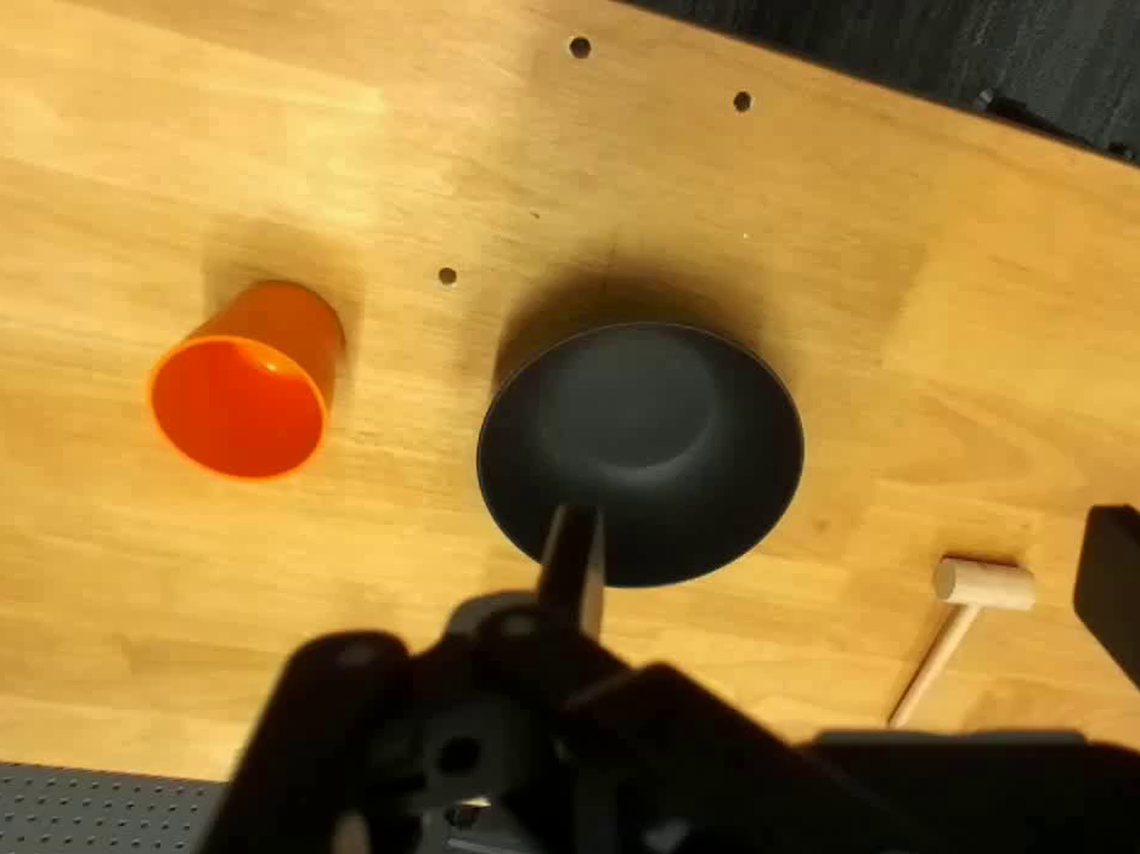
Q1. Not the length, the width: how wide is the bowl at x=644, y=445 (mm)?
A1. around 170 mm

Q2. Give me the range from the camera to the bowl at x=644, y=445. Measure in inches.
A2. around 20.5 in

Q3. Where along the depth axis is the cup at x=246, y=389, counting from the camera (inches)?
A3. around 17.8 in

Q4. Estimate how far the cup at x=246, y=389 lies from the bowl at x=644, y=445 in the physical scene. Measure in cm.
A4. around 21.3 cm

